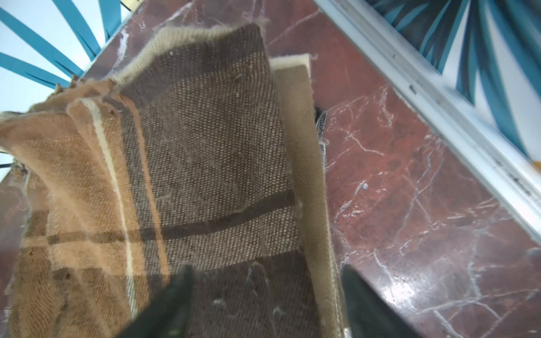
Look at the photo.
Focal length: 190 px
Q1. In this wrist-cam shot, should you move up or down to point straight at the brown plaid blanket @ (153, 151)?
A1. Up.

Q2. What's the camera depth reading for the brown plaid blanket (cm)? A rough figure will do.
A2. Roughly 13cm.

Q3. what's the side-to-side gap from the fingers to the brown plaid blanket
Measure in cm. A rough figure will do.
A3. Left by 8cm.

